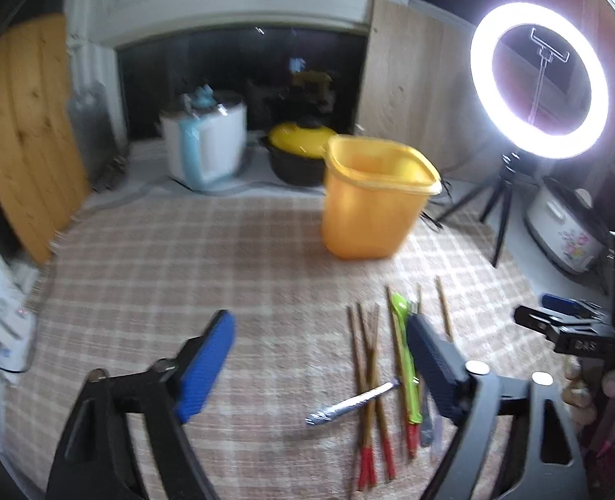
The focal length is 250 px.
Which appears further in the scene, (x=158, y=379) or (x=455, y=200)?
(x=455, y=200)

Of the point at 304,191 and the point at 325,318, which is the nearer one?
the point at 325,318

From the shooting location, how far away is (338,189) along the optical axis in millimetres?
280

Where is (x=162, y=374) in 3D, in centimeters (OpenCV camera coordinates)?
(-4.7, 4.0, 6.5)

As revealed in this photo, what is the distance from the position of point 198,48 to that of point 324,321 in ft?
2.02

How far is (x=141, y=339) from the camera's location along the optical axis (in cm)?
23.8

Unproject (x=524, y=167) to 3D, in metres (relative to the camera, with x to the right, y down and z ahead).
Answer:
(0.838, -0.322, 0.681)

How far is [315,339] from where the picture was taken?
10.68 inches

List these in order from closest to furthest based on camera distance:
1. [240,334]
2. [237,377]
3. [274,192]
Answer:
[237,377] → [240,334] → [274,192]

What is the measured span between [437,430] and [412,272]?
22.7 centimetres

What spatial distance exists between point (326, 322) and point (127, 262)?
29.6 centimetres

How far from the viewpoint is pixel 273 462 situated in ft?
0.57

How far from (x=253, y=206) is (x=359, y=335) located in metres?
0.27

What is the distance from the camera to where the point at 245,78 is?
0.49m

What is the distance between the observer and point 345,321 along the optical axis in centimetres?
29.0

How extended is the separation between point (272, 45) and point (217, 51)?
127 millimetres

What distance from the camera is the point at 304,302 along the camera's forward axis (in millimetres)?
304

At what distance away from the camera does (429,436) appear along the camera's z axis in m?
0.19

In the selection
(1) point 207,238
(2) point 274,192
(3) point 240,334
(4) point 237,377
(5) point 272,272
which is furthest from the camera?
(2) point 274,192

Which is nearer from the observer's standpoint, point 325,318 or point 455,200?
point 325,318

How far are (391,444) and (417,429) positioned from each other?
3.2 cm

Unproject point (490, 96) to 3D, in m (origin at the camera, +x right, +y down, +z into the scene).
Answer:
(0.275, -0.233, 0.257)

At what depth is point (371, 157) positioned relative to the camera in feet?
1.13
